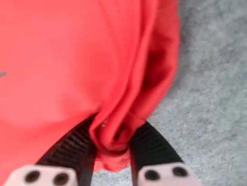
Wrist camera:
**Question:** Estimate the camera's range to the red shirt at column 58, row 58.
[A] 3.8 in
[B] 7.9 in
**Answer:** A

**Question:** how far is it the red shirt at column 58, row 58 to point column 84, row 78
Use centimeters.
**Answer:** 1.7 cm

